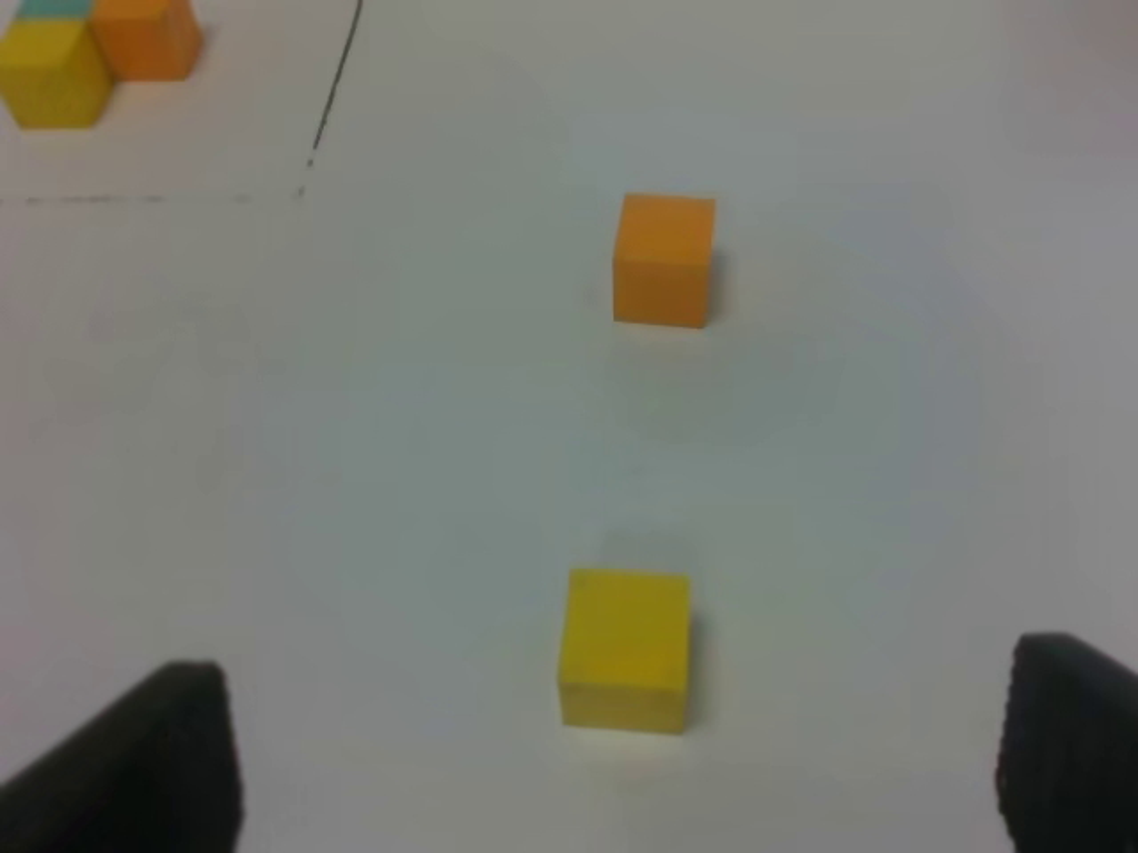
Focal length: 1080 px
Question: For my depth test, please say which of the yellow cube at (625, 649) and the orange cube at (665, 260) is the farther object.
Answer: The orange cube.

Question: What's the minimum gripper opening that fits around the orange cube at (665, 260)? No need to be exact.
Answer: 3 centimeters.

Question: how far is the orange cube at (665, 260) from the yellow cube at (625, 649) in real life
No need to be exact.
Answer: 14 centimeters.

